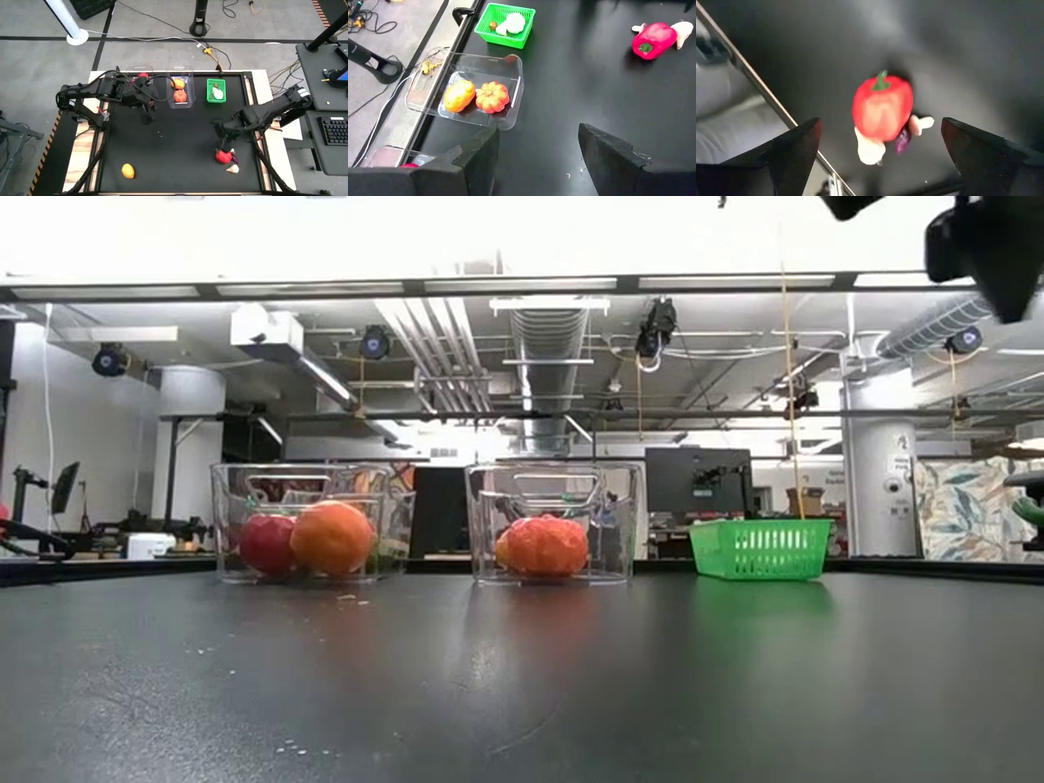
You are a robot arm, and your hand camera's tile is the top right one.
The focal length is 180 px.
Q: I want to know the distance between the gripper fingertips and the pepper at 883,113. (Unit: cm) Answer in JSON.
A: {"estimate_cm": 9.8}
